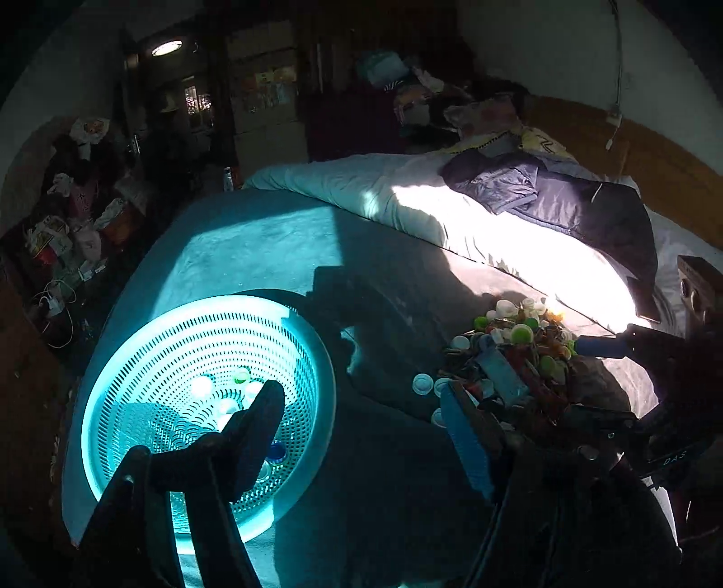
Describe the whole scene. A dim bedroom is lit by patches of bright sunlight falling across a bed. Bottle caps and other small items lie in a pile on the bed and inside a round turquoise basket, with a pale duvet and a dark garment behind them. Clutter fills the background, and dark gripper jaws reach in from the bottom of the view.
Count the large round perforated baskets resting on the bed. There is one large round perforated basket on the bed.
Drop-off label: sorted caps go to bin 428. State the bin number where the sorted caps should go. The sorted caps should go to bin 428.
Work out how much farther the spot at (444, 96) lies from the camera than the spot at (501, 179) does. Approx. 67.2 cm.
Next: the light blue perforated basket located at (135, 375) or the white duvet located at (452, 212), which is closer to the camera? The light blue perforated basket.
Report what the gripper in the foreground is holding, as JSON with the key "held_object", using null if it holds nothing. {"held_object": null}
